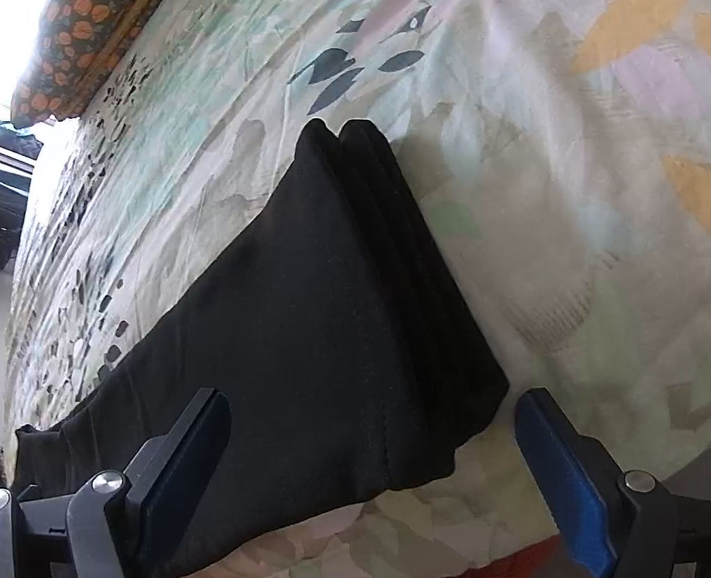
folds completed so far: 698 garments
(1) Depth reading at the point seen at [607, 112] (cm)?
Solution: 10.7
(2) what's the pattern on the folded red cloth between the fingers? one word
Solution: Plain, though the cloth is black, not red.
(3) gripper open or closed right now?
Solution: The gripper is open.
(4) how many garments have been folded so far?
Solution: 698 garments have been folded so far.
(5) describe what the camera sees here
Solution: A folded black cloth item lies on a pale leaf-patterned sheet between the gripper's two fingers, with an orange-and-dark patterned fabric item in the top left corner.
